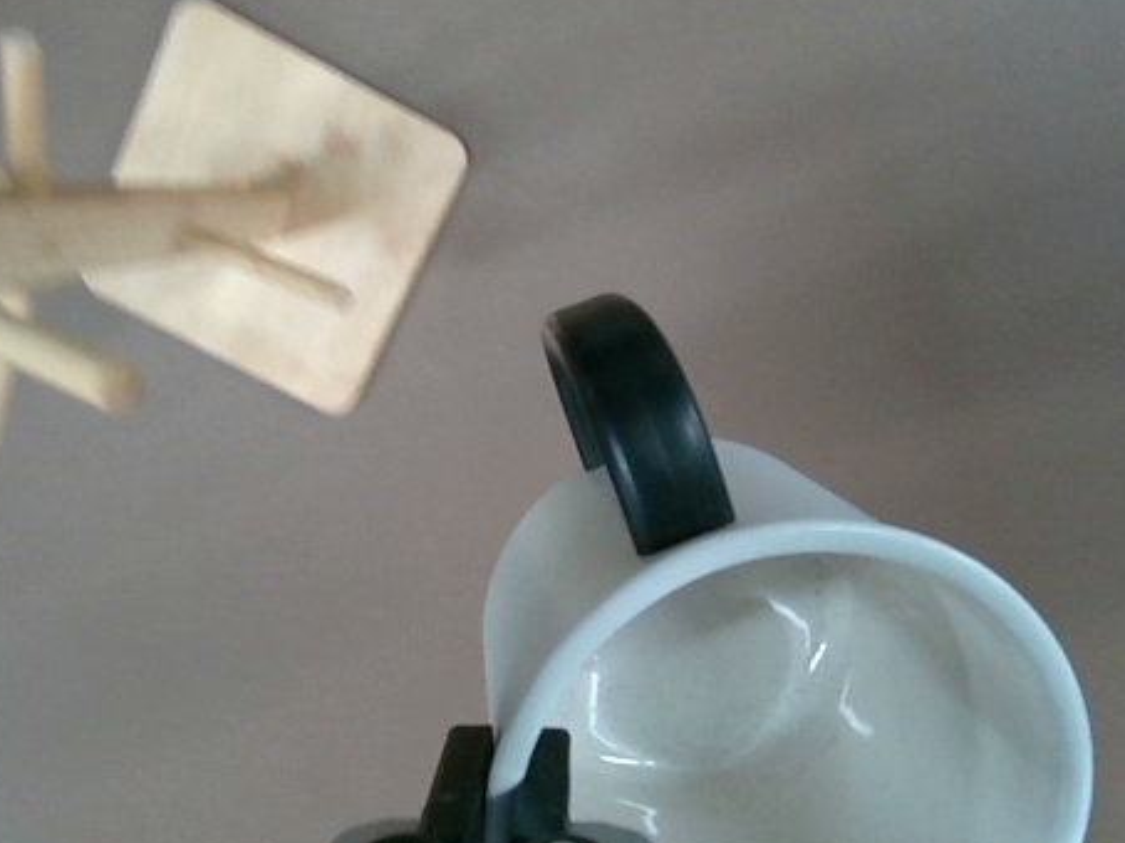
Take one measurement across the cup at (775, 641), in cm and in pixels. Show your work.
Real size ≈ 10.1 cm
Edge pixels: (487, 612), (1071, 672)
Size in pixels = √((1071 - 487)² + (672 - 612)²) = 587 px
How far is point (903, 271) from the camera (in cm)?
49.6
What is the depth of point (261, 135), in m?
0.48
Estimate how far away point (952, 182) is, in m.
0.48
